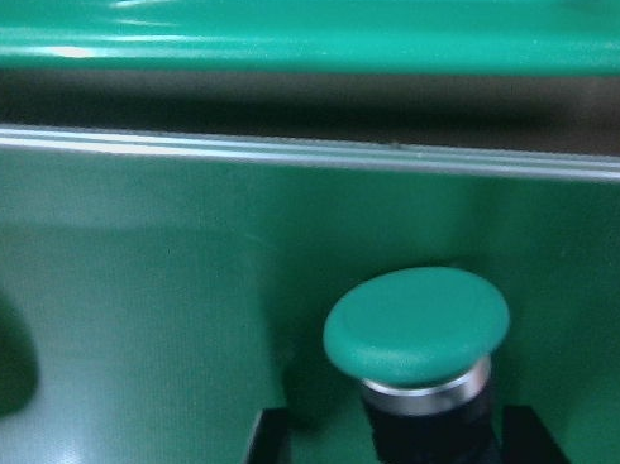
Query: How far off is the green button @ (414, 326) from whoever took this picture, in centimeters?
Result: 12.9 cm from the camera.
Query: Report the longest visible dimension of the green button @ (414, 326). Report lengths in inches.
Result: Estimated 1.6 in.
